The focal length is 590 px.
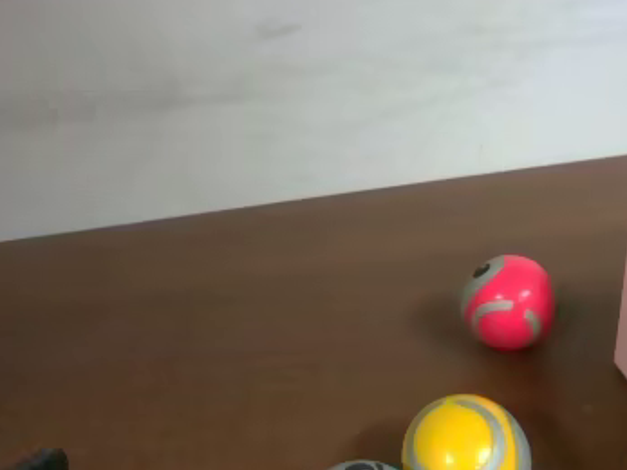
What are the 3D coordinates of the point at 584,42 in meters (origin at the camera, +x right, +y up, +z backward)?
(0.262, 0.186, -0.555)

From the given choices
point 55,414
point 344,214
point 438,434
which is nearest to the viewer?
point 438,434

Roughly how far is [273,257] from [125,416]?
198 mm

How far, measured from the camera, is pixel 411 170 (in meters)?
0.615

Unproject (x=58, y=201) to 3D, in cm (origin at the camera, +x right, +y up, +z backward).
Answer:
(-26.5, 3.4, -64.0)

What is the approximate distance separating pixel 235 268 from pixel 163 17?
0.241 metres

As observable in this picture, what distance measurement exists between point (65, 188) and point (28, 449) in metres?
0.331

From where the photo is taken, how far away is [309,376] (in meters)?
0.378

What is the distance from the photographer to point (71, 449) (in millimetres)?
360

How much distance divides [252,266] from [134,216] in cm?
18.8

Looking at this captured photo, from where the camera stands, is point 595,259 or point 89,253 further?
point 89,253

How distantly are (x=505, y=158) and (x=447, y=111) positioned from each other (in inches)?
3.20

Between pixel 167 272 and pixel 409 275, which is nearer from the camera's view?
pixel 409 275

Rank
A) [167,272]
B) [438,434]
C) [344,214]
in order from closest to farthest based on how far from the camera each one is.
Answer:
1. [438,434]
2. [167,272]
3. [344,214]

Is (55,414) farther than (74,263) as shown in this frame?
No

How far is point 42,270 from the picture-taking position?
586mm

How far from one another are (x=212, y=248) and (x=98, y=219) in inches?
6.29

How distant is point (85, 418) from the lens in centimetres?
38.3

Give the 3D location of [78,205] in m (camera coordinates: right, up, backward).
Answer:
(-0.245, 0.030, -0.641)

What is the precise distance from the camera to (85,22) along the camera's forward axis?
56.5cm

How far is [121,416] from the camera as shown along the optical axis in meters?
0.378

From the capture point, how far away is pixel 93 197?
63.7 centimetres

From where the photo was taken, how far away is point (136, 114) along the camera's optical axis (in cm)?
59.9
